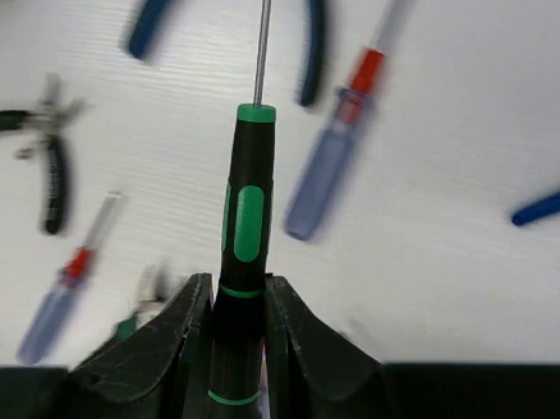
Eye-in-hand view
Measured from the camera, point column 402, row 332 is 27.1 cm away.
From the lens, point column 50, row 193 is about 29.2 cm away.
The depth at point column 68, row 221 is 30.2 cm.
